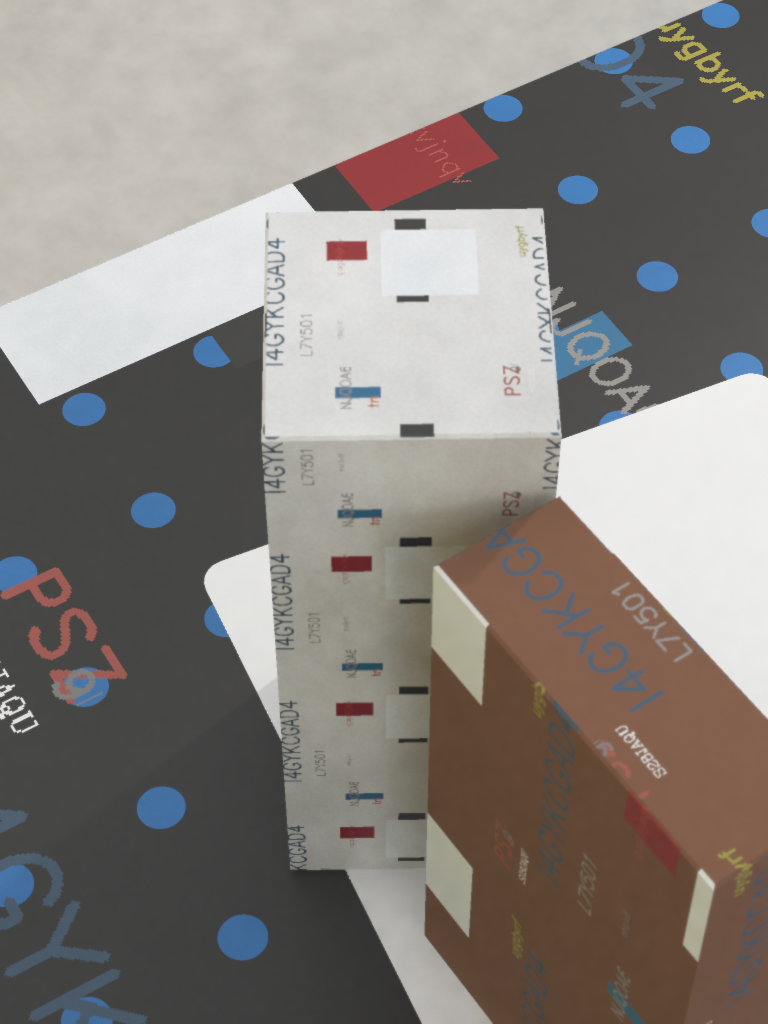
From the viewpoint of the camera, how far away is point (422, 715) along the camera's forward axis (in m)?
0.632

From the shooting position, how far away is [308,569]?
58.0 cm

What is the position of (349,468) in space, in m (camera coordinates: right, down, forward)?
(-0.008, -0.010, 0.549)

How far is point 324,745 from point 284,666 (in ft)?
0.129

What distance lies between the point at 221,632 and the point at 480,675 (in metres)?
0.213

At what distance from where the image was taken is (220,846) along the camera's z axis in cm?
70.3

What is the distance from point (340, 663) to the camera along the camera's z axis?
612 millimetres

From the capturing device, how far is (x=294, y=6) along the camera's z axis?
2.047 m

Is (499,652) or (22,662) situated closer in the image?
(499,652)

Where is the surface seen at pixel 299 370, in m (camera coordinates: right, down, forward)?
(-0.019, -0.033, 0.552)

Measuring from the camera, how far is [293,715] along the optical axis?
631 millimetres

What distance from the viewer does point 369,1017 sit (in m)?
0.670

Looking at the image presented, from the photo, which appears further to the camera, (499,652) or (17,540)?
(17,540)

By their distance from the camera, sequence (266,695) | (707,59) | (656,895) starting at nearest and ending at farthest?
(656,895) < (266,695) < (707,59)

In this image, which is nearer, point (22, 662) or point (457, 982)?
point (457, 982)

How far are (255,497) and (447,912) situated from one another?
0.180m

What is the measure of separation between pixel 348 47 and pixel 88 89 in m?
0.220

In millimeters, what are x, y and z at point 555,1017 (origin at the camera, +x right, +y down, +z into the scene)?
(44, 130, 618)

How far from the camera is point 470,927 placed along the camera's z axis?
64.4 cm

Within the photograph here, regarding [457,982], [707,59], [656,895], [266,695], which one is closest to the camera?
[656,895]

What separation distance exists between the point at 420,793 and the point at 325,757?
0.032 m

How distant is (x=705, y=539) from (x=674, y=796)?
273 millimetres

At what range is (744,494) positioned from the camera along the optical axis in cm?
78.2
